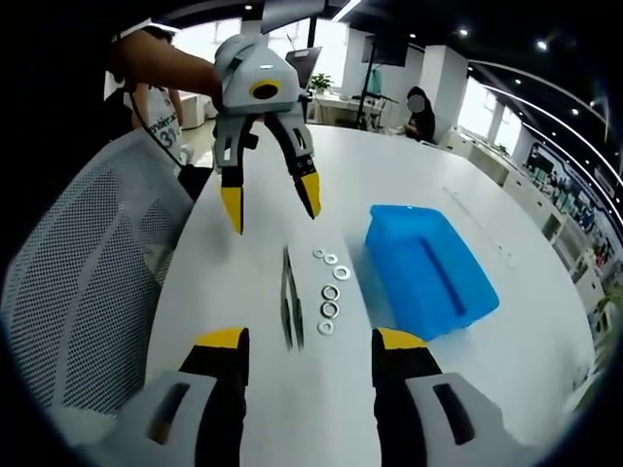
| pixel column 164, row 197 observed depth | 241 millimeters |
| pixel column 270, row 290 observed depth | 202 millimeters |
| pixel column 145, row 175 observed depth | 202 millimeters |
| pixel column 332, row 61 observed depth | 2893 millimeters |
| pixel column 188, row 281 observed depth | 192 millimeters |
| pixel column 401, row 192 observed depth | 398 millimeters |
